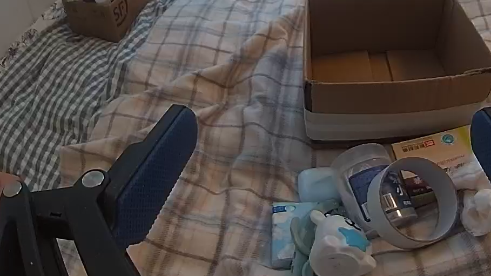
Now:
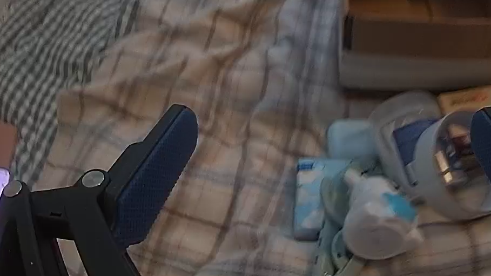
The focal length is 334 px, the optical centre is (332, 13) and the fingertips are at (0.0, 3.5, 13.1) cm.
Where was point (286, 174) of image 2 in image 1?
[263, 216]
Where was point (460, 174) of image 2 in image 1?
[410, 210]
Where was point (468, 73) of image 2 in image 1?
[419, 123]
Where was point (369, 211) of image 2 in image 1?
[327, 242]
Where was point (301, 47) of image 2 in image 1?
[272, 106]
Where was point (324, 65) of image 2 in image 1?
[293, 121]
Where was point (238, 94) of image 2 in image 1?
[219, 149]
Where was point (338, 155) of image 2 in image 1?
[307, 199]
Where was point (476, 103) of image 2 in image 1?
[425, 150]
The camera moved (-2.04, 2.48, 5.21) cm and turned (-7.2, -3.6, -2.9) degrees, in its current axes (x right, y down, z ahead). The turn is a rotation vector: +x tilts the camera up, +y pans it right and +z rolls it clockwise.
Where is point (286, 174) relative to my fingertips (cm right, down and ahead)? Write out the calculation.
Match in image 1: (263, 216)
Lens distortion: too large to triangulate
Depth: about 26.9 cm
Right of the camera: about -4.1 cm
Down from the camera: about 14.2 cm
Offset = (right, down, depth) - fingertips = (-4.1, 14.2, 26.9) - (0.0, 3.5, 13.1) = (-4.1, 10.7, 13.8) cm
If I closed now, would that point be between the fingertips? no
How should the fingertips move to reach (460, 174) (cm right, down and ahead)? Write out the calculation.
Match in image 1: (410, 210)
Lens distortion: too large to triangulate
Depth: about 22.6 cm
Right of the camera: about 10.0 cm
Down from the camera: about 12.6 cm
Offset = (right, down, depth) - fingertips = (10.0, 12.6, 22.6) - (0.0, 3.5, 13.1) = (10.0, 9.1, 9.5) cm
If I closed now, would that point be between the fingertips? no
